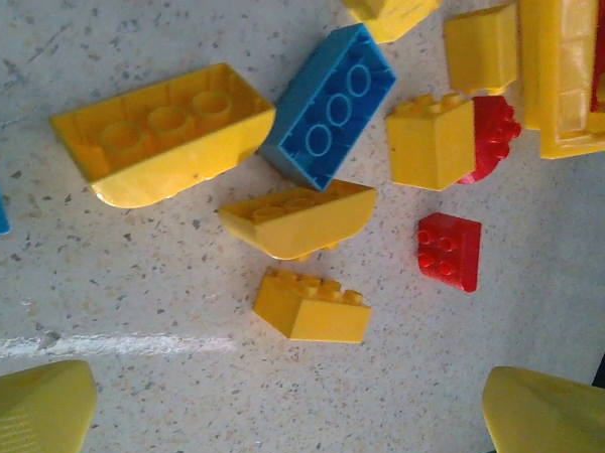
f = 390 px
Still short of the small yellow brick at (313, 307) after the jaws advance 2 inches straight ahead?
Yes.
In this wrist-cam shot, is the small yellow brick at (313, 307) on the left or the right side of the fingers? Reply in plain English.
Confirmed: right.
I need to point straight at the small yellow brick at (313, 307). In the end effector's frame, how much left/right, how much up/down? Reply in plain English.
The gripper should go 0.4 inches to the right and 1.2 inches down.
